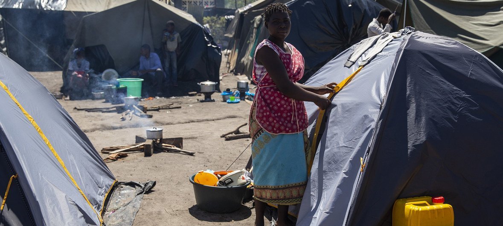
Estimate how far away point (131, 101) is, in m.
8.734
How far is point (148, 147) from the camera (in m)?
5.855
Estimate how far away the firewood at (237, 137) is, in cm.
683.8
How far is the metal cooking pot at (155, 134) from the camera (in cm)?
605.9
